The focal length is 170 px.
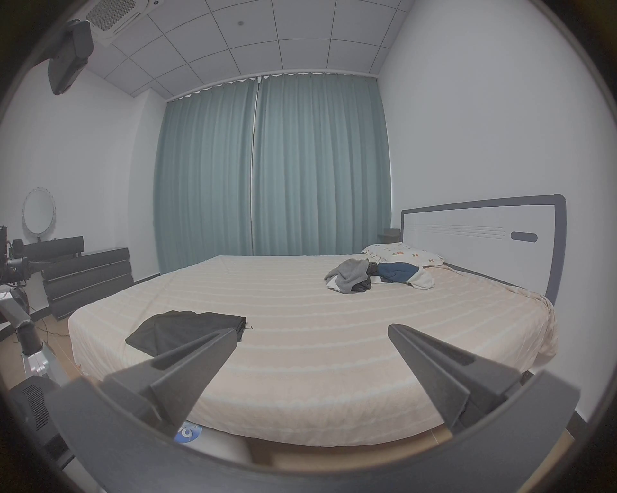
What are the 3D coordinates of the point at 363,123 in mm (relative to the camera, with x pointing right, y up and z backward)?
(696, 1564, -1746)

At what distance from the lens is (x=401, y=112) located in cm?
134.7

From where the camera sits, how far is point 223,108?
1712 mm

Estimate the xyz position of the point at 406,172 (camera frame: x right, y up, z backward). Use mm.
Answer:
(1028, 781, -1496)

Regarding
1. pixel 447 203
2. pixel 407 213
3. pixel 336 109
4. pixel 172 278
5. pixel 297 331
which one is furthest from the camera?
pixel 336 109

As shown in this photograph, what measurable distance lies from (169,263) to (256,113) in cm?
238.2

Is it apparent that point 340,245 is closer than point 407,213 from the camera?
No

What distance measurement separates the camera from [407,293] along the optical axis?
25.72 inches

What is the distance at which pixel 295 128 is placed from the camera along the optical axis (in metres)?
1.765

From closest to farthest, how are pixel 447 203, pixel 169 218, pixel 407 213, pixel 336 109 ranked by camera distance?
1. pixel 447 203
2. pixel 407 213
3. pixel 336 109
4. pixel 169 218

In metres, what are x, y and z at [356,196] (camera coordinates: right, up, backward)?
(0.573, 0.601, -1.884)

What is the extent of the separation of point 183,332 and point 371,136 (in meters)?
2.428

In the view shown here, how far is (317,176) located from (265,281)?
56.71 inches

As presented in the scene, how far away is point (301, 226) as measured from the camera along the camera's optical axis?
1920mm

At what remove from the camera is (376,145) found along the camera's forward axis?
178.4cm

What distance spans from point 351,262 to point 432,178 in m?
1.104

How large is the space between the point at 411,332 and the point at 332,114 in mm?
2396

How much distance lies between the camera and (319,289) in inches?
30.01

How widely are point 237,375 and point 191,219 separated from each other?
7.336 feet

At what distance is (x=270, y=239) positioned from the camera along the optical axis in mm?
1935

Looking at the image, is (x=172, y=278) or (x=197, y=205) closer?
(x=172, y=278)

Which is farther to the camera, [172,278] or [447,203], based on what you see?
[447,203]

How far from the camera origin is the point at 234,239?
1.924 m
